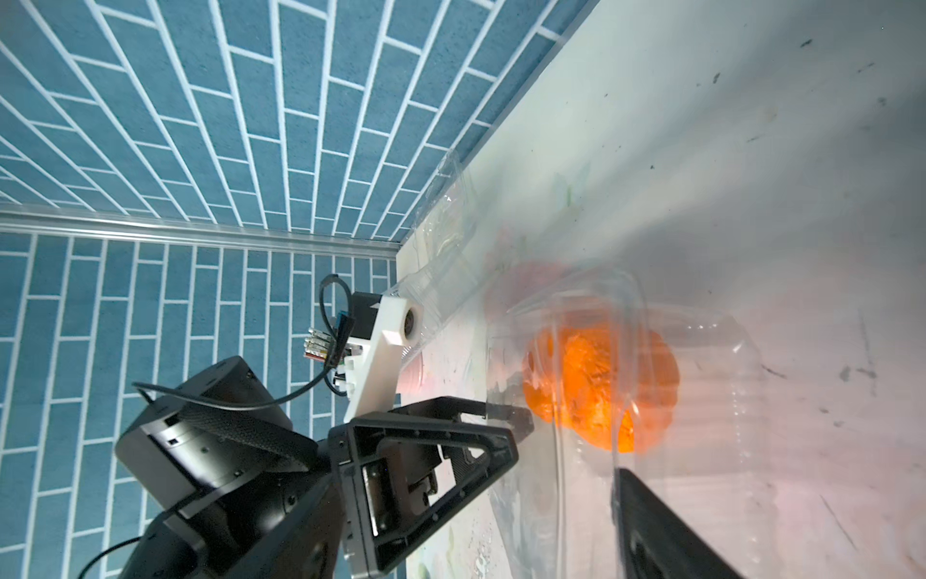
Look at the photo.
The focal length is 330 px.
**After a 3 cm push forward along its pointing axis, is the end effector still shy of the container at 696,411?
[A] No
[B] Yes**
[B] Yes

**how far is the container at 696,411 off the gripper centerline, left or right?
[A] right: 12.2 cm
[B] left: 12.2 cm**
[A] right: 12.2 cm

